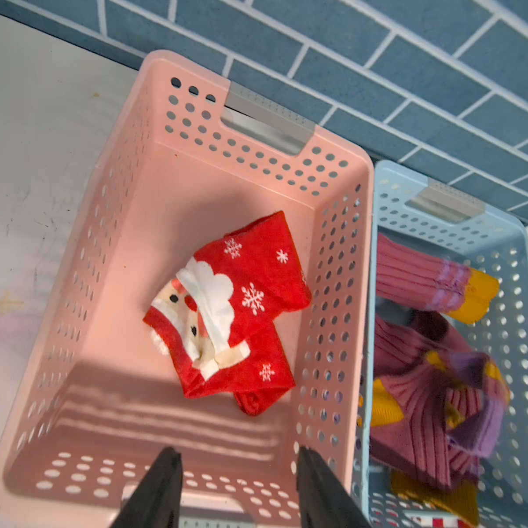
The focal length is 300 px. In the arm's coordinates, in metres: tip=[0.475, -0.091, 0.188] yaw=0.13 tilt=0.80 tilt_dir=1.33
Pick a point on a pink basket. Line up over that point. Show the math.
Pink basket: at (109, 218)
Spot straight below the gripper: (170, 399)
Offset right in the picture: about -0.058 m
Offset up in the picture: about 0.128 m
Picture right, in the arm's axes = (cos(yaw), sin(yaw)) = (cos(0.13), sin(0.13)) = (0.992, 0.130)
Picture up, in the arm's axes = (-sin(yaw), cos(yaw)) = (-0.130, 0.992)
Move = offset right * picture right + offset up * picture up = -0.058 * (0.992, 0.130) + 0.128 * (-0.130, 0.992) = (-0.074, 0.119) m
Target = tip + move = (0.475, -0.091) + (-0.074, 0.119) = (0.401, 0.028) m
Distance to move = sqrt((-0.074)^2 + 0.119^2) = 0.140 m
Lined up to begin with (within 0.02 m)? 0.140 >= 0.02, so no
